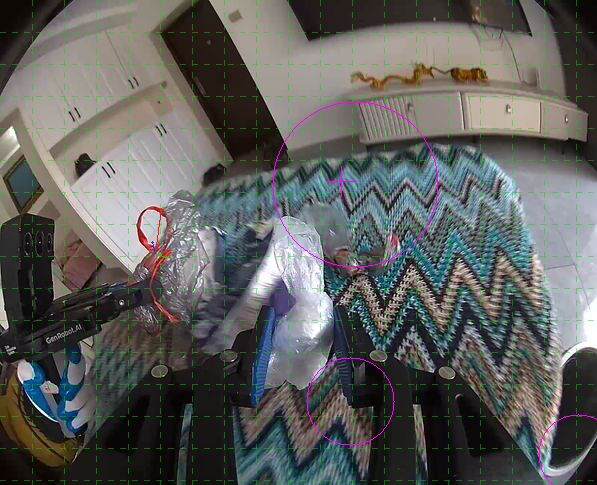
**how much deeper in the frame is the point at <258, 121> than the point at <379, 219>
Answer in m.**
1.827 m

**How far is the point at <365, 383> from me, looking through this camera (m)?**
0.068 m

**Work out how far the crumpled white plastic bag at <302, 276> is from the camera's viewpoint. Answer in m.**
0.110 m

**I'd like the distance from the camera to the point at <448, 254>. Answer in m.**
0.170 m

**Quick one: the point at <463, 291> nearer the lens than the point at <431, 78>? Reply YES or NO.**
YES

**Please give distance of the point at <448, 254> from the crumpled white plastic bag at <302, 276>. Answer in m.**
0.139 m

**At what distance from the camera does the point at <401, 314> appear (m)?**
0.156 m

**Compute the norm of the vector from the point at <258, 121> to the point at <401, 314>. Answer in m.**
2.431 m

